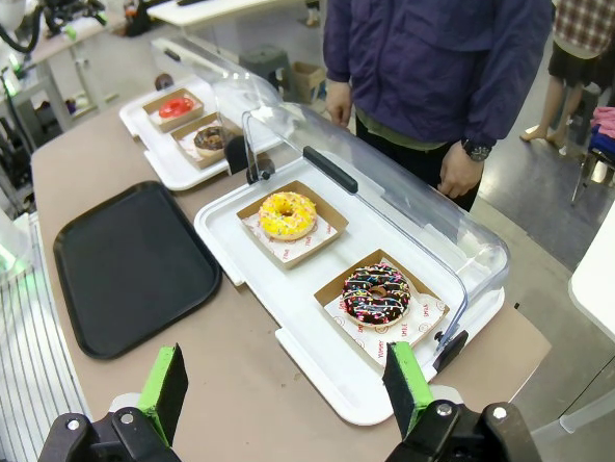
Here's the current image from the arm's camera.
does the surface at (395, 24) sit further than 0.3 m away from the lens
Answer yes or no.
Yes.
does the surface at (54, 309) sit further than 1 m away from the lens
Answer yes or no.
No.
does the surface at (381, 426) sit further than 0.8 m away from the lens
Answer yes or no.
No.
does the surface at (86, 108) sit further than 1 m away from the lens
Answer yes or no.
Yes.
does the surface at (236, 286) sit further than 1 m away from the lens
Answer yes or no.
No.
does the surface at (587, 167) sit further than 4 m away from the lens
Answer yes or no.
No.
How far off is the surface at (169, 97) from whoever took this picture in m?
About 0.945 m.
